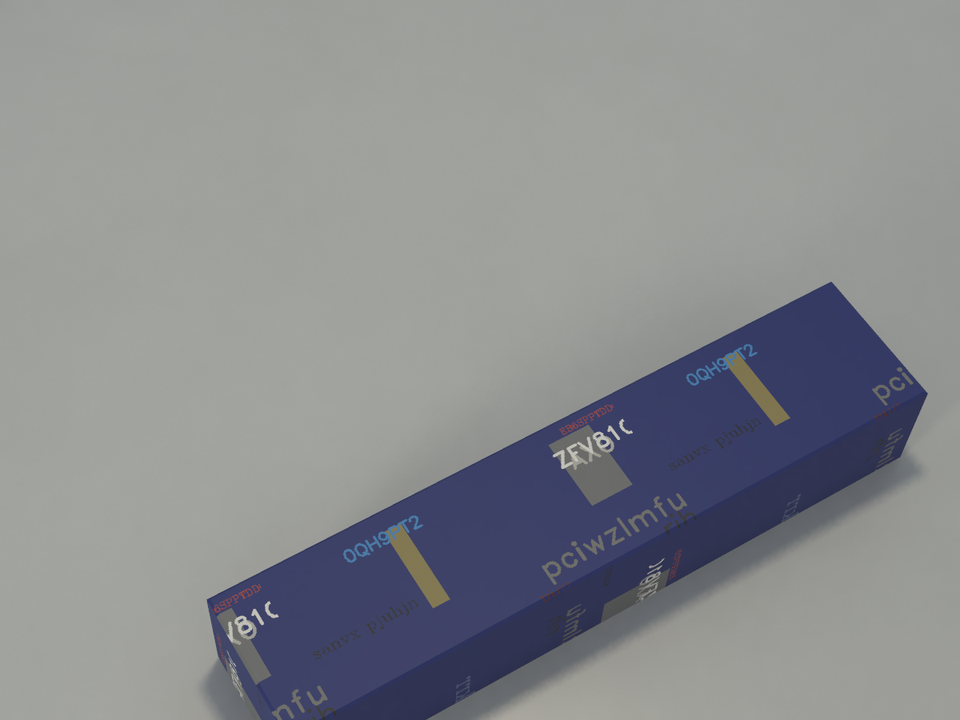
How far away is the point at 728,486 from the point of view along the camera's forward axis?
0.48 meters

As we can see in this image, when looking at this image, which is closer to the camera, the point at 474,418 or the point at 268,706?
the point at 268,706

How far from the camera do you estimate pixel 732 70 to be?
1.991ft

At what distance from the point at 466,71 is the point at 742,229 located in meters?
0.10

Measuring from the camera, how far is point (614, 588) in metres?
0.48

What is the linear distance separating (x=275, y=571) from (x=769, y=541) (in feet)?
0.46

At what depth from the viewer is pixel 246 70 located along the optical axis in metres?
0.60

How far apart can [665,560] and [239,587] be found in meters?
0.11

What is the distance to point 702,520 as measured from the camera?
0.48m

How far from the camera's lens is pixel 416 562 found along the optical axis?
465 millimetres

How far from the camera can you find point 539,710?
482 mm

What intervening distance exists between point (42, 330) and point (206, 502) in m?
0.08

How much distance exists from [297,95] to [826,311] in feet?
0.62

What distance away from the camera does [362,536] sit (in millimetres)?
468

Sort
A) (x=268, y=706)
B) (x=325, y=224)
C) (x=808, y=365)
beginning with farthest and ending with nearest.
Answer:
1. (x=325, y=224)
2. (x=808, y=365)
3. (x=268, y=706)

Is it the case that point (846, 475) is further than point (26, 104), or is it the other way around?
point (26, 104)

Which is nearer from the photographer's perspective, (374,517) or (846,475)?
(374,517)

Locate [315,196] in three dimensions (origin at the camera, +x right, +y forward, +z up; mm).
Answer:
(-51, 572, 50)

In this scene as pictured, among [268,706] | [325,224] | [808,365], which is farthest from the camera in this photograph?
[325,224]

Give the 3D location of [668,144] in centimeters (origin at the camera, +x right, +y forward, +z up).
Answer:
(6.0, 58.8, 6.8)

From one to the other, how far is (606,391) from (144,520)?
0.14m

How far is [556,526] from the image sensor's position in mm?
472

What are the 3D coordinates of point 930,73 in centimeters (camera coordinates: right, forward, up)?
(14.7, 60.9, 9.4)
